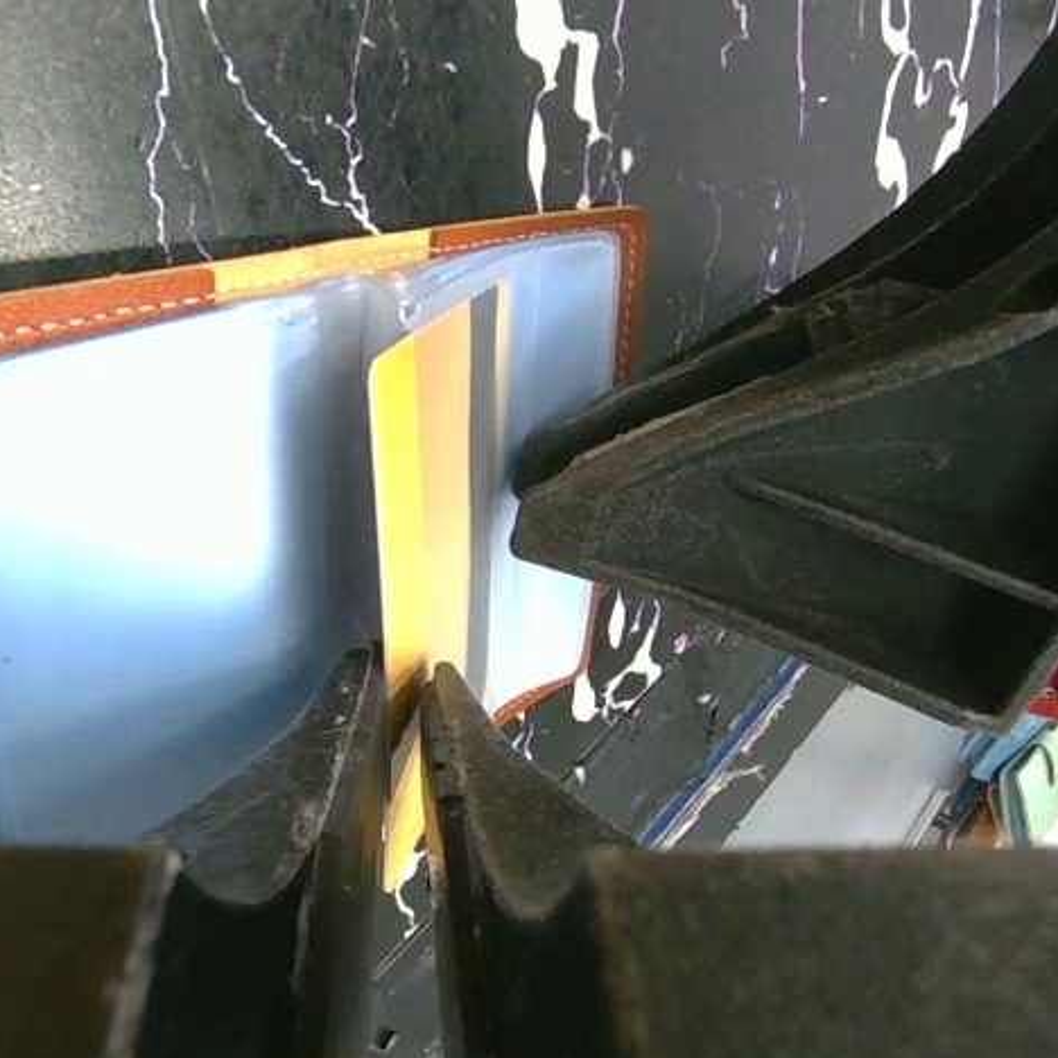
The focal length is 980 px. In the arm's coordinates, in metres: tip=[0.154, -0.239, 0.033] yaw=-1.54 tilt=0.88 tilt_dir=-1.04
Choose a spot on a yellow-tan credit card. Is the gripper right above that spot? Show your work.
Yellow-tan credit card: pixel (426, 475)
Where the gripper would land: (339, 634)
Offset right in the image ~ 0.013 m
Offset up in the image ~ 0.026 m
Image right, in the arm's axes = (cos(yaw), sin(yaw)) = (cos(-1.54), sin(-1.54)) = (0.031, -1.000)
Image up, in the arm's axes = (-sin(yaw), cos(yaw)) = (1.000, 0.031)
Move = offset right * image right + offset up * image up = 0.013 * (0.031, -1.000) + 0.026 * (1.000, 0.031) = (0.026, -0.012) m
Goal = tip + move = (0.154, -0.239) + (0.026, -0.012) = (0.180, -0.251) m
Length of the move = sqrt(0.026**2 + (-0.012)**2) = 0.029 m
Lined up (within 0.02 m)? 0.029 >= 0.02, so no
